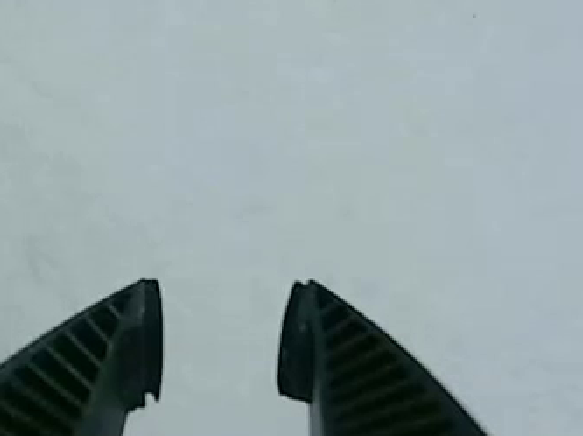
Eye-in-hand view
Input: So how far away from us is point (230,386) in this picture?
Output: 23.7 centimeters
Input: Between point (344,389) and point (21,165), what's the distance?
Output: 17.4 centimeters
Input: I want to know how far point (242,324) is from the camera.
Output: 24.4 centimeters
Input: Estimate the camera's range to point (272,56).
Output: 27.8 centimeters
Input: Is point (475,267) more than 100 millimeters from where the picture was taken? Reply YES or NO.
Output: YES
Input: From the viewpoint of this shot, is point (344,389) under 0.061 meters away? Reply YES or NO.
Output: NO
